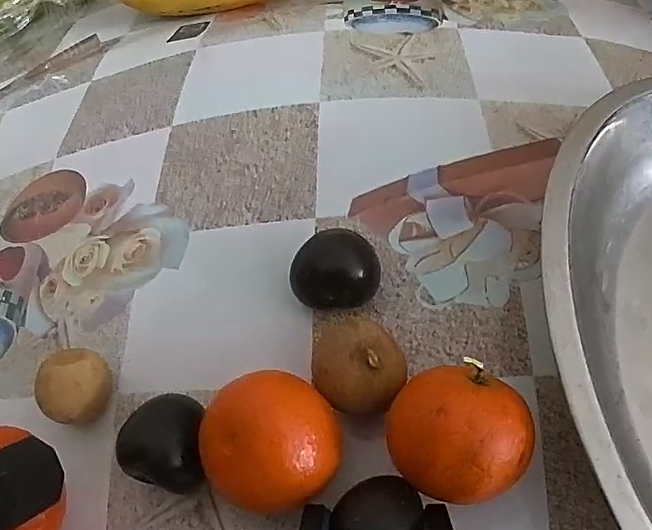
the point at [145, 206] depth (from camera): 20 centimetres
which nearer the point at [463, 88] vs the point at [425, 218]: The point at [425, 218]
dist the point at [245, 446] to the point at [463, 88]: 17 centimetres
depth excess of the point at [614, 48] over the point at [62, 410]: 8 centimetres
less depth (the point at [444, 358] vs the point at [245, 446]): The point at [245, 446]
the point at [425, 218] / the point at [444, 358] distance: 5 centimetres
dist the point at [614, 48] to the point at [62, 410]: 29 centimetres
